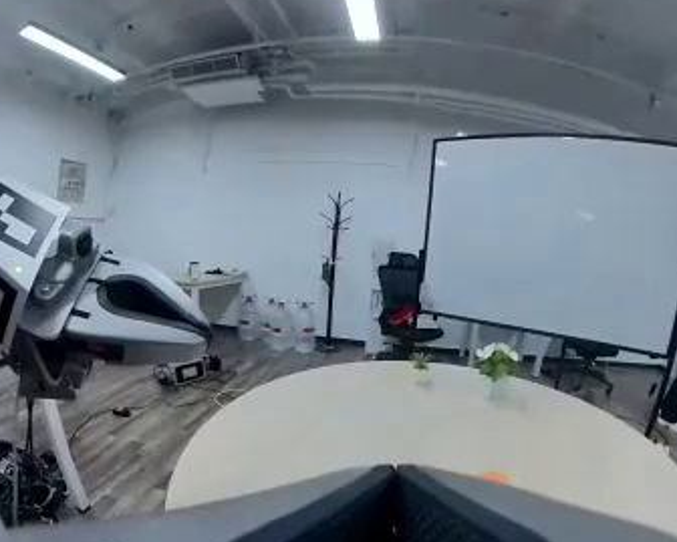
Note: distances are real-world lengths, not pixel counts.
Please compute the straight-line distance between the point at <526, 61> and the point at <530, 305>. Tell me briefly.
Approximately 11.0 feet.
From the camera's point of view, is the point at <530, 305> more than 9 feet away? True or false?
False.
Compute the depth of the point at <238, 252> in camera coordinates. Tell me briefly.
Around 12.3 feet.
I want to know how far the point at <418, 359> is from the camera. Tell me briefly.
2.6 feet.
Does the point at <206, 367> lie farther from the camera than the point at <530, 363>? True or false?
False.
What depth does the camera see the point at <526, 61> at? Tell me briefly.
Approximately 9.2 feet.
